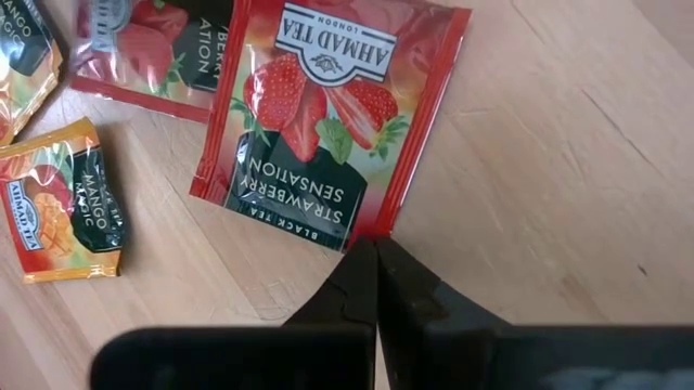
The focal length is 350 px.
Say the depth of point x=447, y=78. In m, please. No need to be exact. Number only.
0.09

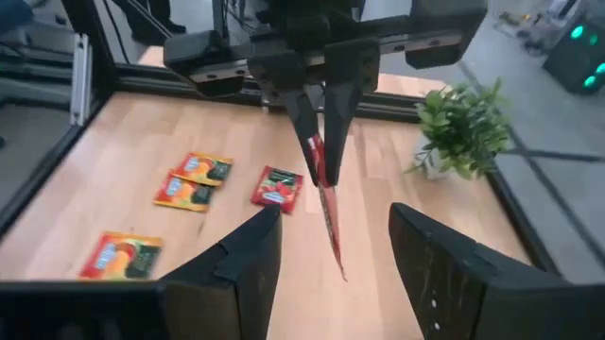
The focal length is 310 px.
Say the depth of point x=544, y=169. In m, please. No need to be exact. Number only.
1.91

